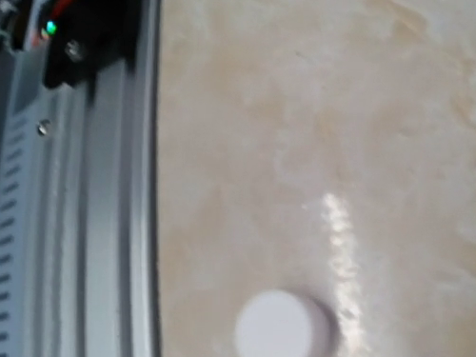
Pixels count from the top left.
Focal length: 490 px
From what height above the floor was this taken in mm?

It's 146 mm up.

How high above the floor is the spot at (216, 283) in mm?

It's 0 mm up.

